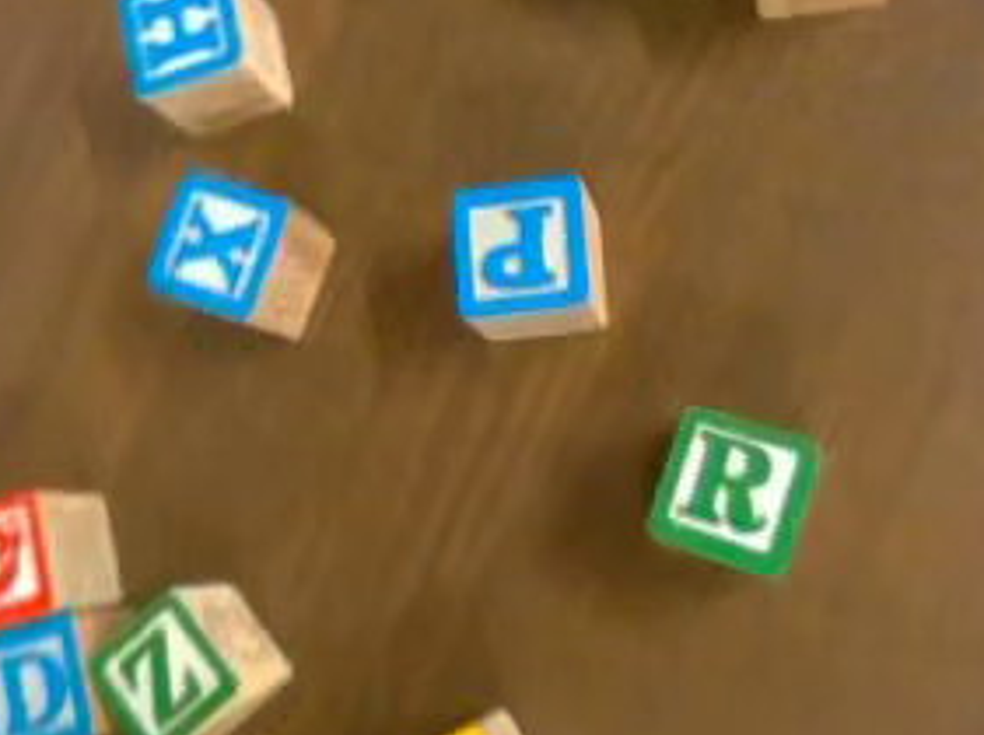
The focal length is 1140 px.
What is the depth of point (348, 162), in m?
0.30
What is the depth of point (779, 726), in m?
0.27
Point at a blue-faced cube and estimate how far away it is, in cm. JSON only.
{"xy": [530, 246], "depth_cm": 25.7}
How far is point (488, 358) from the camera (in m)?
0.29
